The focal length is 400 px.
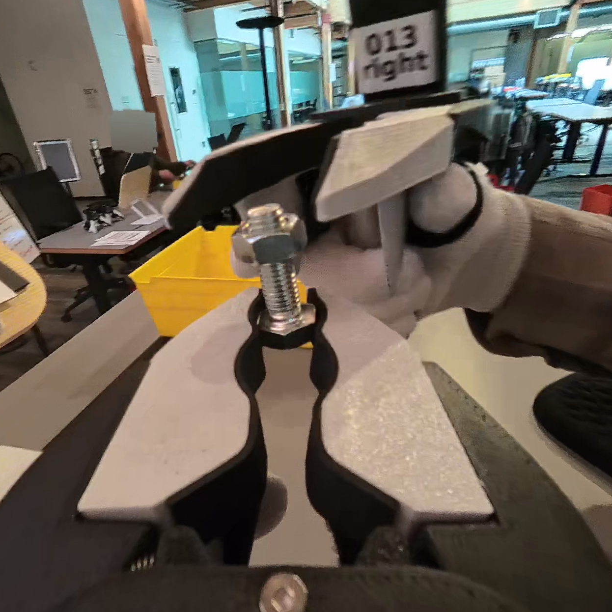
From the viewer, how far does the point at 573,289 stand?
0.233 m

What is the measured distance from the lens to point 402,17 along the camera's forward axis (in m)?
0.192

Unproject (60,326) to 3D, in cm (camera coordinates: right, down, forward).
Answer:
(-191.5, 17.6, 295.3)

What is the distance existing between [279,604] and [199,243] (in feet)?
2.227

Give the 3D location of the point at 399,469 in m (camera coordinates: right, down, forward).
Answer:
(0.016, 0.029, 0.069)

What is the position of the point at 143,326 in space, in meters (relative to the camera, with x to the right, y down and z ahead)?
(-0.259, 0.036, 0.606)

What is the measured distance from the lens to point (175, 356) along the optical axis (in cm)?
9.3

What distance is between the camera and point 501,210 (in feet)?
0.684

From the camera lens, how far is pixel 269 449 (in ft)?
1.236

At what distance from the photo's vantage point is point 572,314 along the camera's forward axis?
241mm

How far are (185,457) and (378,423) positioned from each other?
1.46 inches

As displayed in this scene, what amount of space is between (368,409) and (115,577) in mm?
51

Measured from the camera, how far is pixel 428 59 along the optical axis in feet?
0.656

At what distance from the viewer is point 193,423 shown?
2.97 inches

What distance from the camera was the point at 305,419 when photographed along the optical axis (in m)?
0.410
